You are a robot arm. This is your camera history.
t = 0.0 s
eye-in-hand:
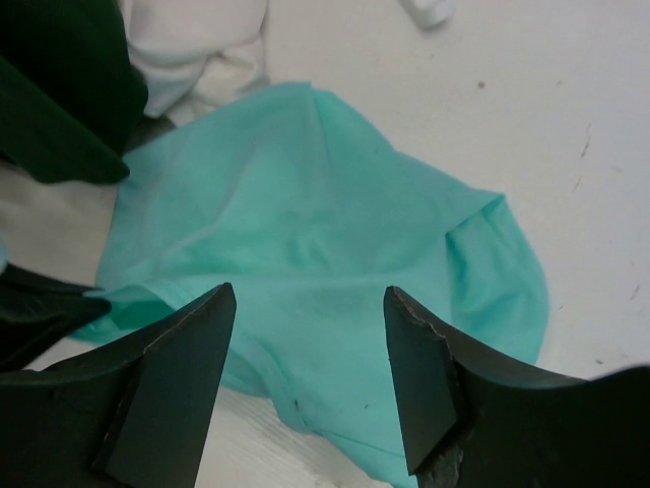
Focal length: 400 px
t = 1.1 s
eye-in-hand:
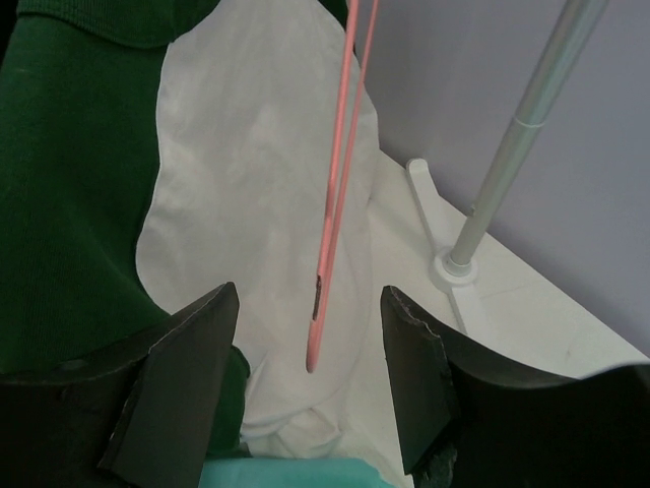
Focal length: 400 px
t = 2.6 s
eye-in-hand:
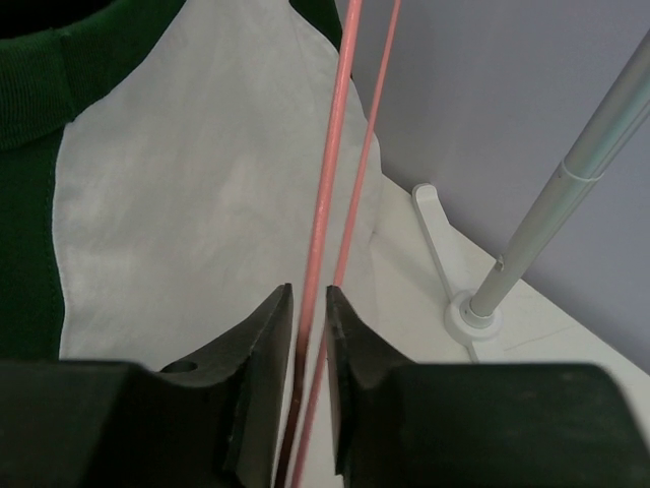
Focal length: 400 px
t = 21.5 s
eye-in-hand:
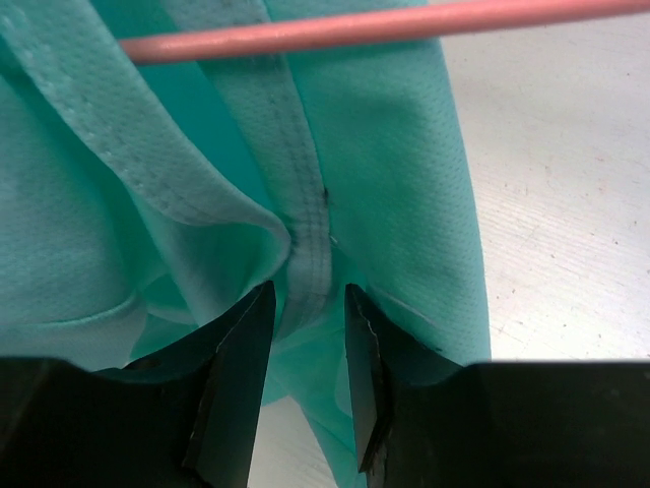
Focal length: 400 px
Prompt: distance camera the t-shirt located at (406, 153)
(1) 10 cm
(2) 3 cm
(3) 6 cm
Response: 1

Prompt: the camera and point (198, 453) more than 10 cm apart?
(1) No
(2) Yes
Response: 1

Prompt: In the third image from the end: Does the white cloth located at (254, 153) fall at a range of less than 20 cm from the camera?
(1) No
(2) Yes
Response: 1

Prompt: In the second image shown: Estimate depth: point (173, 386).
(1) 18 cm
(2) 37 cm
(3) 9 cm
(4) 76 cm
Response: 3

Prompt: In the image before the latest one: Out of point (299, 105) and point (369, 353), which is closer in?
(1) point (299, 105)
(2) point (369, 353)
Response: 2

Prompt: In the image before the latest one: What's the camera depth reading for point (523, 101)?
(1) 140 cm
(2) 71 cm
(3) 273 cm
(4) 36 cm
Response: 4

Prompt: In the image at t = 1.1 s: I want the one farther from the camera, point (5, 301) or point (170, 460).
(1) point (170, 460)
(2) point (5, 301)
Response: 2

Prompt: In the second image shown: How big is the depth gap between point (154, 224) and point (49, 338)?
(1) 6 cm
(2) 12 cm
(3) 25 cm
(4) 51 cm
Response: 1

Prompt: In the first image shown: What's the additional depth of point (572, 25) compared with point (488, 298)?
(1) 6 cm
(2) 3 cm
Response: 1

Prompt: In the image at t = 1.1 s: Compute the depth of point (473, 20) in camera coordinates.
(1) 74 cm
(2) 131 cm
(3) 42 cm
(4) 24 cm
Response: 3

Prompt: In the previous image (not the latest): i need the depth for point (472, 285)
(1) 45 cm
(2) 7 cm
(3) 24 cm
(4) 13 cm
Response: 1

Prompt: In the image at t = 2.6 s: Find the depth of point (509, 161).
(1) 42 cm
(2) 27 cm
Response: 1

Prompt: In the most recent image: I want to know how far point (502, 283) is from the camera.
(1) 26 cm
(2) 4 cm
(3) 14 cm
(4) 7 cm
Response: 1

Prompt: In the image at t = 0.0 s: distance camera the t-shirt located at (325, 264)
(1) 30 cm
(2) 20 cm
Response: 1

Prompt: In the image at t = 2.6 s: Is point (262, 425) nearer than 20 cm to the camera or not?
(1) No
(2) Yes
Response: 2

